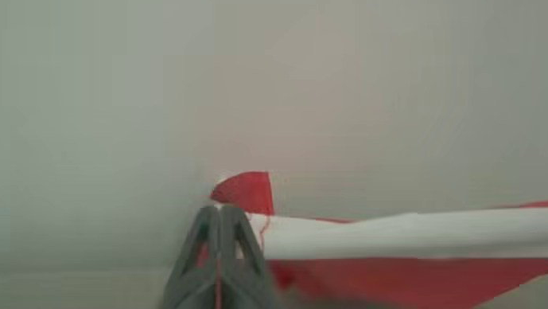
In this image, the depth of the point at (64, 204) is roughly 33.8cm.
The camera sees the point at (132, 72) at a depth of 30.8cm.
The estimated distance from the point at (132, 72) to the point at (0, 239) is 20.5cm.
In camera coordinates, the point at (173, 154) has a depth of 36.2cm.
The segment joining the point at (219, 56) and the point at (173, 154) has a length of 10.0cm.
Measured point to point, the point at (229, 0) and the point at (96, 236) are 25.7cm apart.
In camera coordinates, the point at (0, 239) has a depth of 32.6cm.
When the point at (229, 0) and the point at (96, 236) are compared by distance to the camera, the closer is the point at (229, 0).
